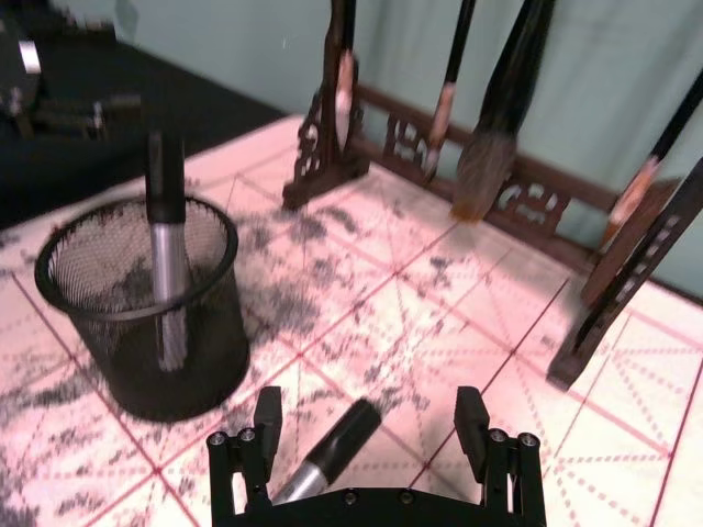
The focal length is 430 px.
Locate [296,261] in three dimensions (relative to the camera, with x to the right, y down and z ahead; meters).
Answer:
(-0.042, -0.002, 0.341)

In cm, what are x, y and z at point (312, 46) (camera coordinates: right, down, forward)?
(-4.0, -24.2, 48.0)

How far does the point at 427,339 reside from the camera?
29.3cm

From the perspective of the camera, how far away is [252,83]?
0.570 m

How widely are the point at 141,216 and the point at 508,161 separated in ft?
0.712

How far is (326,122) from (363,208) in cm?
8.2

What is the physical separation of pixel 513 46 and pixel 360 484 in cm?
23.9

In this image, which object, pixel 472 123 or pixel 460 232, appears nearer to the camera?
pixel 460 232

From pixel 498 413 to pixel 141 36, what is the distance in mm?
740

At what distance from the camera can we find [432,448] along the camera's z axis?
0.788 feet

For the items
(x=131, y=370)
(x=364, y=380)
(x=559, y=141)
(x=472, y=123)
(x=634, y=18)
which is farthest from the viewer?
(x=472, y=123)

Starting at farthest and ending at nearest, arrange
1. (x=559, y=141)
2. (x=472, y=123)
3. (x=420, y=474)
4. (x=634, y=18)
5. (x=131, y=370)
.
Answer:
(x=472, y=123) → (x=559, y=141) → (x=634, y=18) → (x=420, y=474) → (x=131, y=370)

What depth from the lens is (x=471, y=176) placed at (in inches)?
10.48

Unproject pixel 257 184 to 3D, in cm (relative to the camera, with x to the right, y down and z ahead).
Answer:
(-8.8, -7.6, 41.6)

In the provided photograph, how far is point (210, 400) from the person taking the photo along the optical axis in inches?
9.56

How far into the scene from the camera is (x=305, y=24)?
470 millimetres

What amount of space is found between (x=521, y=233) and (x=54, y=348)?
313 mm

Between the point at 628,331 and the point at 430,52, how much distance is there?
11.33 inches

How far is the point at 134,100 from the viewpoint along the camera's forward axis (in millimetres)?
278

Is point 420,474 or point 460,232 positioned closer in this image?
point 420,474

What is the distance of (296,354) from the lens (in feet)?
0.919

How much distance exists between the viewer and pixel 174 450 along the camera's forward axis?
232mm

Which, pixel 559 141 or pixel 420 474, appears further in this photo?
pixel 559 141
